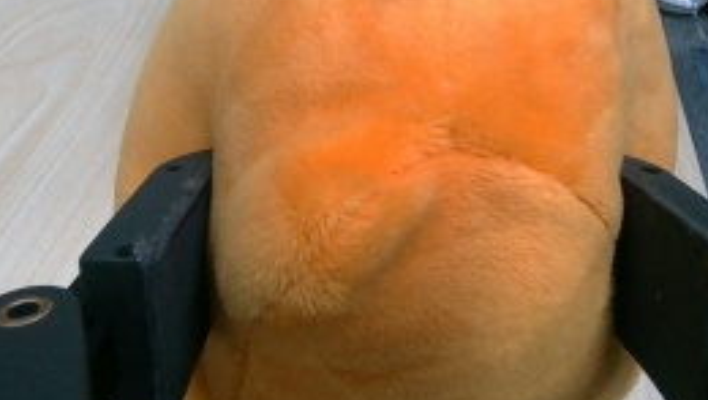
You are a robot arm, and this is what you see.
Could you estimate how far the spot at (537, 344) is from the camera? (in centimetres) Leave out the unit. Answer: 7.4
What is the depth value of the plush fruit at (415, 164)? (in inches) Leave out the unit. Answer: 2.7
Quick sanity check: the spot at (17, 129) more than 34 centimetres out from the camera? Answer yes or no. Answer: no
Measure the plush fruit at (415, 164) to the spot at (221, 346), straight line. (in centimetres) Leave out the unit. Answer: 3.7
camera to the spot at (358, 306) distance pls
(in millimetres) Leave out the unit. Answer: 69
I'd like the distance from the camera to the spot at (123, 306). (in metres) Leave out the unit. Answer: 0.067
